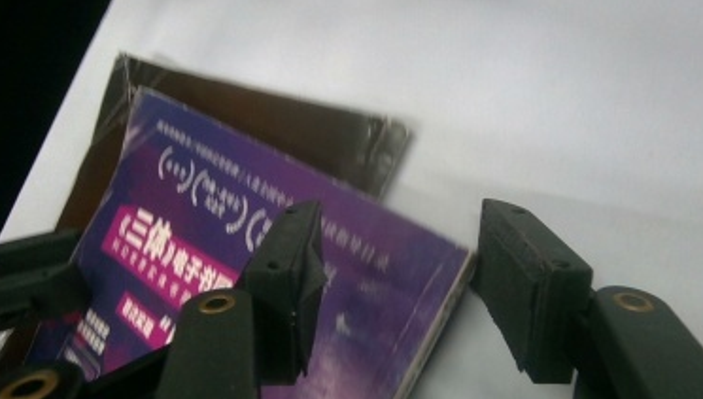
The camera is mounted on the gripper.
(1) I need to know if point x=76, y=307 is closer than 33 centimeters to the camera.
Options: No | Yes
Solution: Yes
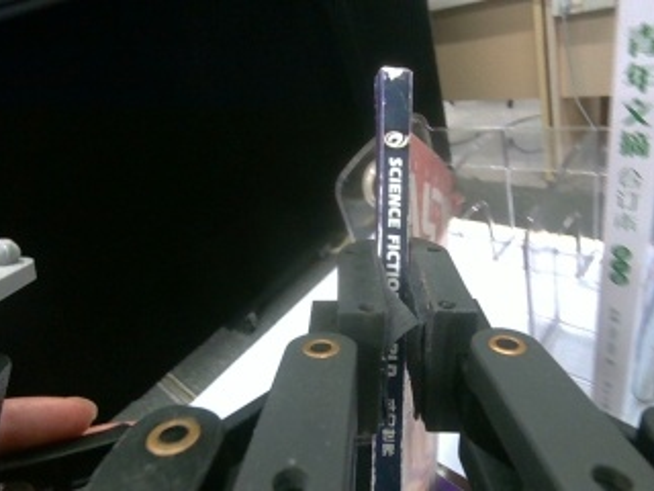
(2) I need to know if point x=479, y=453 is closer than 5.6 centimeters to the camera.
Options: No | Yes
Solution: No
